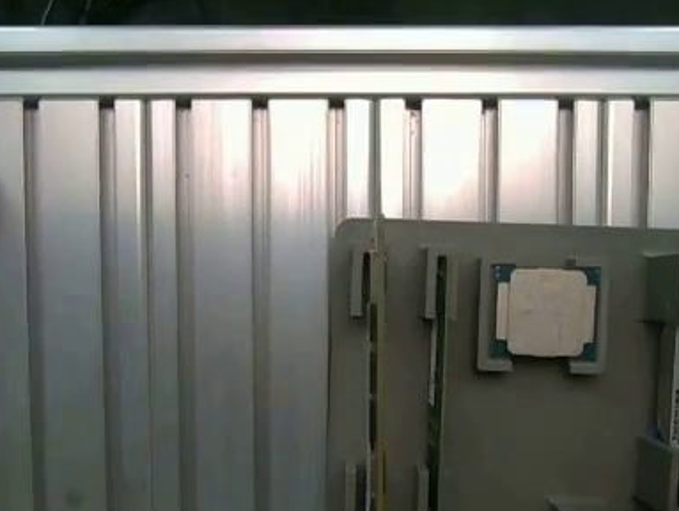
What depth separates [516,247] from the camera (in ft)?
1.175

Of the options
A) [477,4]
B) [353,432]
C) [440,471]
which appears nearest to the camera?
[440,471]

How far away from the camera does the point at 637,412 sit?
352 millimetres

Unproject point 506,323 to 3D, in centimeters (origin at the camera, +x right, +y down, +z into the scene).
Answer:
(8.3, 3.4, 34.4)

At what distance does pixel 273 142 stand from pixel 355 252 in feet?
0.253

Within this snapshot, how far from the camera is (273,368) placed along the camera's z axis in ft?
1.191

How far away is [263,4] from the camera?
1.292 metres

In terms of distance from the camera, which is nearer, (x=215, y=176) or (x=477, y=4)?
(x=215, y=176)

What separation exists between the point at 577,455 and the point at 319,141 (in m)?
0.211

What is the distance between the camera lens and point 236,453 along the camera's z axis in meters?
0.360

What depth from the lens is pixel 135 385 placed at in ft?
1.193

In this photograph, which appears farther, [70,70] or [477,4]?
[477,4]

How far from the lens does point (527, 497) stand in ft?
1.149

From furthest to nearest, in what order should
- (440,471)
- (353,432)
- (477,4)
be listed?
(477,4), (353,432), (440,471)

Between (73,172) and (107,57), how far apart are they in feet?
0.203

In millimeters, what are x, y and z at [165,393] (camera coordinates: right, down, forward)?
(-92, 73, 363)

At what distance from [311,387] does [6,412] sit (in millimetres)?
162

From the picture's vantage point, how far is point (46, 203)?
1.214ft

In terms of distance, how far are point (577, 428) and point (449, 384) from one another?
7.0 centimetres

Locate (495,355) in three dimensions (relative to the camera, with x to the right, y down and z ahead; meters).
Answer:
(0.078, 0.050, 0.345)

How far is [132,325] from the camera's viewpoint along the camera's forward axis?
0.366 m

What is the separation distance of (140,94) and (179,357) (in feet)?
0.454

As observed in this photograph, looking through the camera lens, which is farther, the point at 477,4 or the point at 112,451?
the point at 477,4
